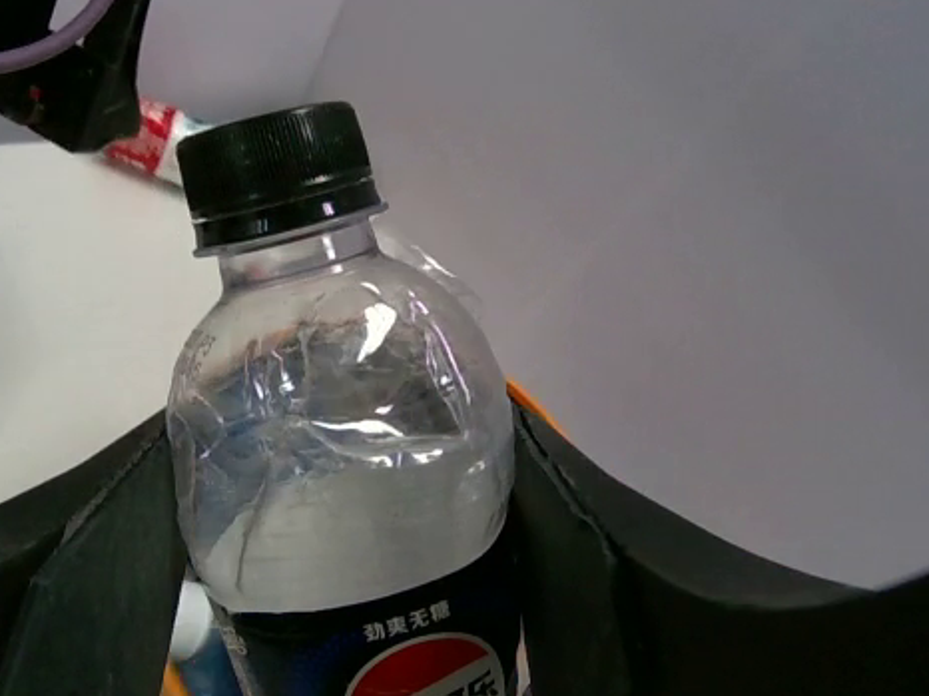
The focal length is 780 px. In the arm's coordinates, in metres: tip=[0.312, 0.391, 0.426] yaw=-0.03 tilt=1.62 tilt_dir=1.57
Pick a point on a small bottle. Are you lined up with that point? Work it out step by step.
Small bottle: pixel (339, 409)
Spot straight below the gripper: (354, 423)
Gap right in the picture ≈ -0.014 m
Gap up in the picture ≈ -0.021 m
Picture right, in the arm's axes = (cos(yaw), sin(yaw)) = (cos(-0.03), sin(-0.03)) = (1.000, -0.030)
Picture up, in the arm's axes = (-sin(yaw), cos(yaw)) = (0.030, 1.000)
Move = gap right · picture right + gap up · picture up = -0.014 · (1.000, -0.030) + (-0.021) · (0.030, 1.000) = (-0.015, -0.021) m
Target = tip + move = (0.312, 0.391) + (-0.015, -0.021) = (0.297, 0.370) m
Length of the move = √((-0.015)² + (-0.021)²) = 0.026 m
Lined up (within 0.02 m)? 0.026 ≥ 0.02, so no
